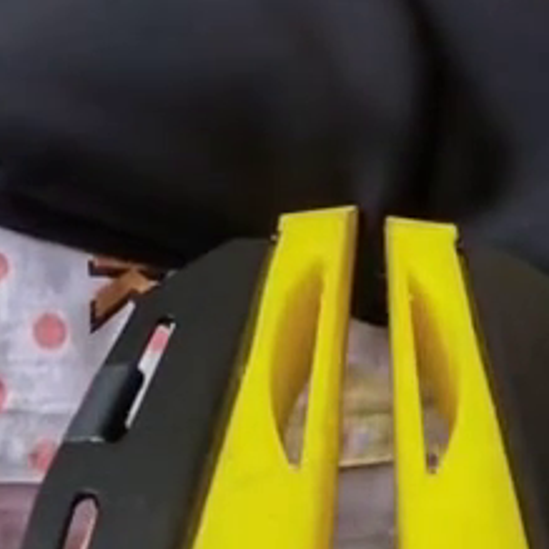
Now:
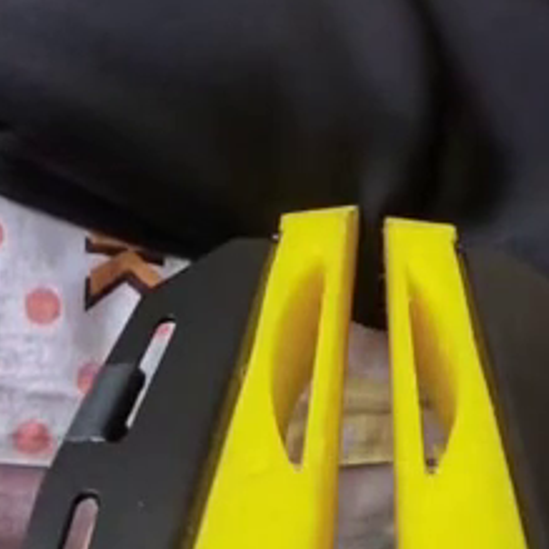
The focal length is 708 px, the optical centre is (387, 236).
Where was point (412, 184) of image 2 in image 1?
[408, 181]
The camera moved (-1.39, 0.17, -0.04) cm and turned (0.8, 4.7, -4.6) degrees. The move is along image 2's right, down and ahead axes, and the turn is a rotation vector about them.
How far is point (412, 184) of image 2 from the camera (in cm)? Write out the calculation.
In image 1: (408, 181)
Lens distortion: small
Corrected for the turn = (408, 181) rotated by (-0.8, -4.7, 4.6) degrees = (354, 190)
Disparity in x = 354 - 412 = -58 px
Pixels from centre = 354 - 387 = -33 px
Depth = (focal length * move right - pixels from centre * move ahead) / disparity = (708 * (-1.39) - (-33) * (-0.04)) / (-58) = (-984.12 - 1.32) / (-58) = -985.44 / (-58) = 17.0 cm
